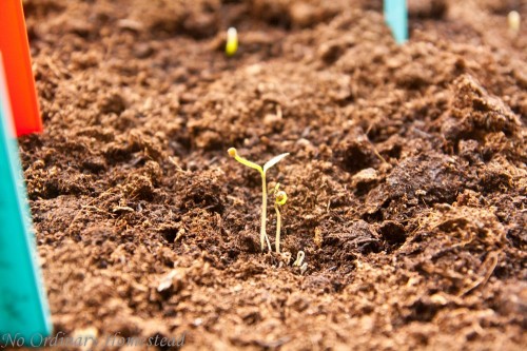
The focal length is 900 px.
What's the overall length of the thin stem @ <264, 214>?

Estimated 22 mm.

how far away is the sprouting seed @ <264, 188> from the camera in this shot

Depth: 249 mm.

